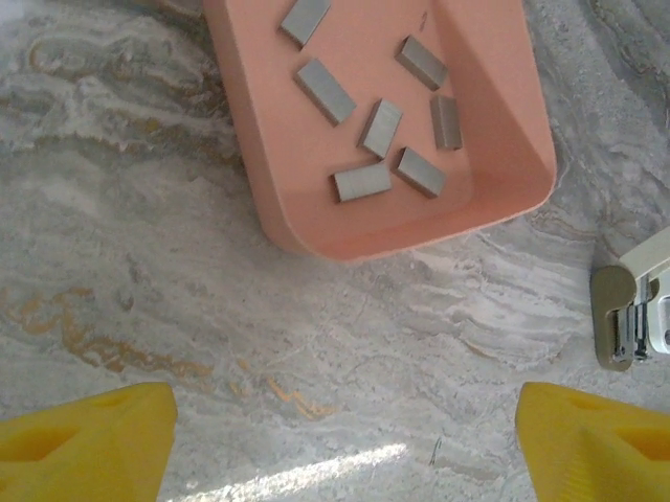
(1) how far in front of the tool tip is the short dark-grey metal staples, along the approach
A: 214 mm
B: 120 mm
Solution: B
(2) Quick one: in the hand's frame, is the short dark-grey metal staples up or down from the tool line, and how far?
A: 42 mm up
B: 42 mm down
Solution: A
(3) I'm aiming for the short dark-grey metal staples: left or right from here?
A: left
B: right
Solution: B
